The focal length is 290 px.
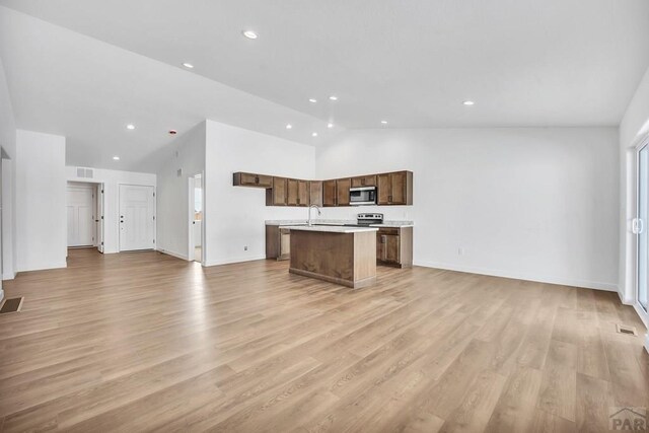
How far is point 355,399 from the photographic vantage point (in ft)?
6.13

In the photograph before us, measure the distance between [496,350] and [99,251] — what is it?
401 inches

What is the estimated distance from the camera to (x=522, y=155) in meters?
5.16

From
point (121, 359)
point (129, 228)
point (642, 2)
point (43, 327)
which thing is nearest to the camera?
point (642, 2)

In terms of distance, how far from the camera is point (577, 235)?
184 inches

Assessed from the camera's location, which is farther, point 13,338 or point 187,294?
point 187,294

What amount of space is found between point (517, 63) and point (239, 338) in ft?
12.1

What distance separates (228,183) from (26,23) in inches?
150

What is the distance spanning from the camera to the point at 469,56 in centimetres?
279

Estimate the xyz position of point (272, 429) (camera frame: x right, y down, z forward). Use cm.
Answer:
(-28, 115, 160)

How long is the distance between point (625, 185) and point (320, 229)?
428 cm

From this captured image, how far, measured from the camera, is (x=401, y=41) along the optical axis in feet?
8.87

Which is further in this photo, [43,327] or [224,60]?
[224,60]

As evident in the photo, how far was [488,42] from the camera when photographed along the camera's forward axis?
8.21ft

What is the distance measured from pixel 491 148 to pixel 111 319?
21.0ft

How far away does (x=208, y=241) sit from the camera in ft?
20.7

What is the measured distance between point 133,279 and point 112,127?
3.36 m

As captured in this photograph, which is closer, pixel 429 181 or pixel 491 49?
pixel 491 49

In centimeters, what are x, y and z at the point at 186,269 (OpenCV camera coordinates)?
(-289, 110, 614)

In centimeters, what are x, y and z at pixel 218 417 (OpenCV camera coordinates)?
(-61, 115, 169)

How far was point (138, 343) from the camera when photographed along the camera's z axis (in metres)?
2.65

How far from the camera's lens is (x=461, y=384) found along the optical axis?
6.68ft

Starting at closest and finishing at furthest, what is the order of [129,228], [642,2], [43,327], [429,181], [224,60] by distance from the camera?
[642,2] < [43,327] < [224,60] < [429,181] < [129,228]
